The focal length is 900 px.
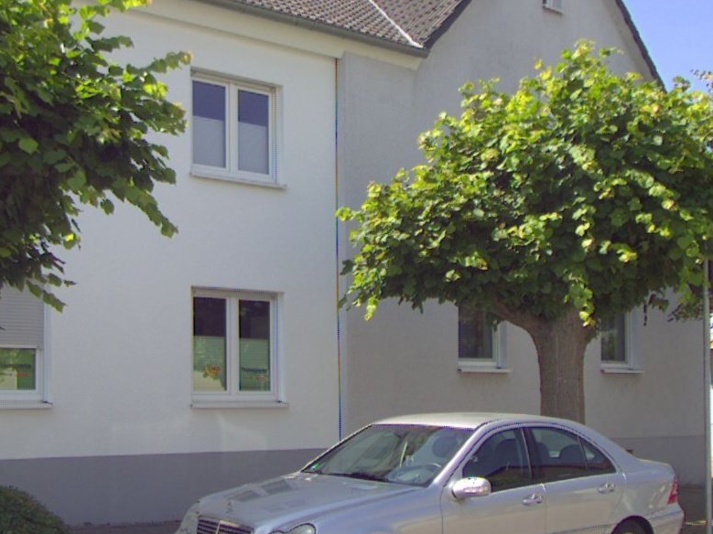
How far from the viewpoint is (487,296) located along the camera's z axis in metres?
10.2

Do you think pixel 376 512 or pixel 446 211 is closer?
pixel 376 512

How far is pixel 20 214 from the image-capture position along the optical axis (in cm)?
691

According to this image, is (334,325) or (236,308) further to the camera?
(236,308)

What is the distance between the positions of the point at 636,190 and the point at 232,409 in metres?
5.19

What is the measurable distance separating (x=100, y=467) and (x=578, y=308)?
5473 mm

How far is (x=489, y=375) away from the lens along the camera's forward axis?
1451cm

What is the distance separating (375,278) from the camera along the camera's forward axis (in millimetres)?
10398

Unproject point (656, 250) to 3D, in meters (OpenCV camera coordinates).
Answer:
(3.20, -0.13, 10.79)

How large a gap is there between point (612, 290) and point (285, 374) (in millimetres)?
4087

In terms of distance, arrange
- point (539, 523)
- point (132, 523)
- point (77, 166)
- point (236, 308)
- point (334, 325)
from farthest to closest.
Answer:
point (236, 308) → point (334, 325) → point (132, 523) → point (539, 523) → point (77, 166)

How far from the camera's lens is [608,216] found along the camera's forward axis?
957 cm

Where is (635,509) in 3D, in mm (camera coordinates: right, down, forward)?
(2248, 1937, 7788)

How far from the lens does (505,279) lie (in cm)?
1027

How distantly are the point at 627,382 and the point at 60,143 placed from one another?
43.0 feet

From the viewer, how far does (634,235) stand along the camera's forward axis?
1127cm

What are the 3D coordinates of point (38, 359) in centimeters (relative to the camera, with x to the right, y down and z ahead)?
(-364, 100, 991)

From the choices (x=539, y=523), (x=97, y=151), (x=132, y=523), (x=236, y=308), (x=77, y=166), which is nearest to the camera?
(x=77, y=166)

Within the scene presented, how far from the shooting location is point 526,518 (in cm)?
679

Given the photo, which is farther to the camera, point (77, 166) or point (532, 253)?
point (532, 253)

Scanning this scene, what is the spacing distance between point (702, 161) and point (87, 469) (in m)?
7.36

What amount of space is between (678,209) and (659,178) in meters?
0.55

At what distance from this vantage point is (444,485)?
636 centimetres
